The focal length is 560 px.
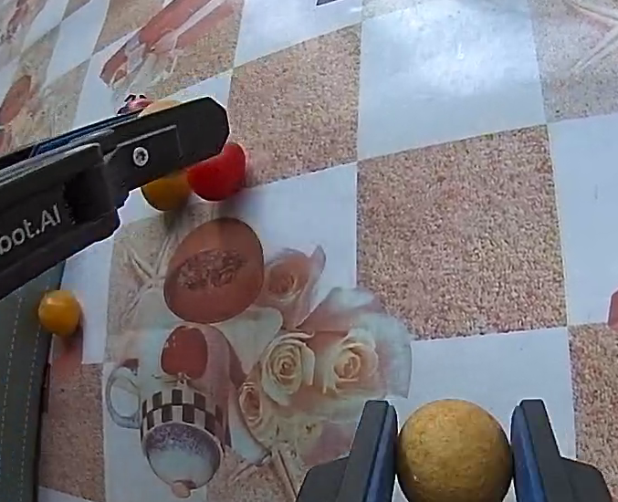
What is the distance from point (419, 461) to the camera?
0.339 feet

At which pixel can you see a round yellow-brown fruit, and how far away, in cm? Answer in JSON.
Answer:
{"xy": [454, 461], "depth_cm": 10.0}

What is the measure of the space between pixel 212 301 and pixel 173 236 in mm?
39

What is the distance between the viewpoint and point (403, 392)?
6.33 inches

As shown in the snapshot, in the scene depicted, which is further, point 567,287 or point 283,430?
point 283,430

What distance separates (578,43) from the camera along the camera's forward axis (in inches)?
6.27

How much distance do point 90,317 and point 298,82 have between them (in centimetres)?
14.4

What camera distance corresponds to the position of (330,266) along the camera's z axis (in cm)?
18.7

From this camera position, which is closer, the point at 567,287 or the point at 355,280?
the point at 567,287

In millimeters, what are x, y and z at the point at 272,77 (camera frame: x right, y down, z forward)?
(-18, -72, 229)

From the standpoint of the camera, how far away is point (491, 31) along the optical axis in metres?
0.18

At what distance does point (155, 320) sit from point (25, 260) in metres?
0.14

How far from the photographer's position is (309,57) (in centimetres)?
22.1

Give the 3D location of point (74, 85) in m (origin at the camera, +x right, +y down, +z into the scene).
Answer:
(-0.158, -0.106, 0.335)

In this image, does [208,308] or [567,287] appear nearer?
[567,287]

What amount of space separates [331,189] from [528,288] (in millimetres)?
78

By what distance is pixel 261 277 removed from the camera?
0.20m

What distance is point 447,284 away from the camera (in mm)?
162
